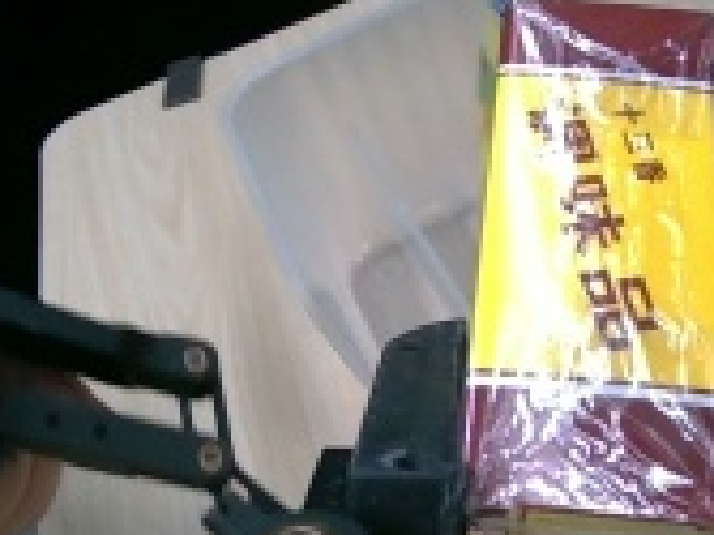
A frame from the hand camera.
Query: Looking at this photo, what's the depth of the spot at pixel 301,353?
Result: 0.369m
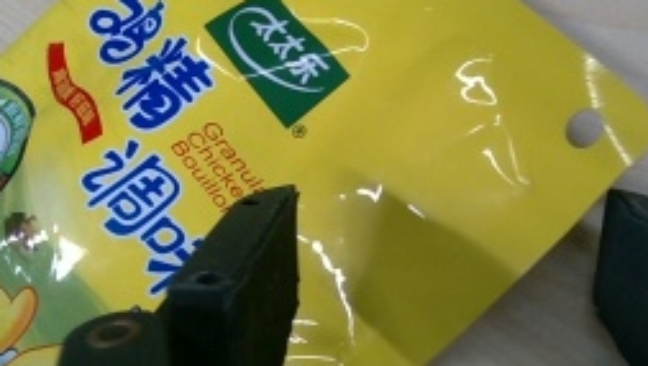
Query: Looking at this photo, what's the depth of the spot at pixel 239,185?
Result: 0.120m
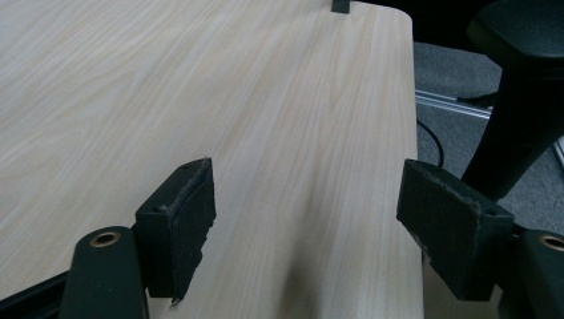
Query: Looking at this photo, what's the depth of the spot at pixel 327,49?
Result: 0.279m
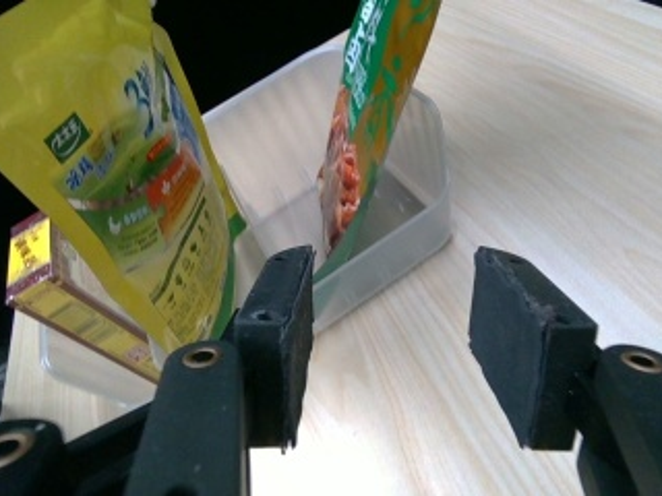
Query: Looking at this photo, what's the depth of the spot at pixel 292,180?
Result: 0.359m
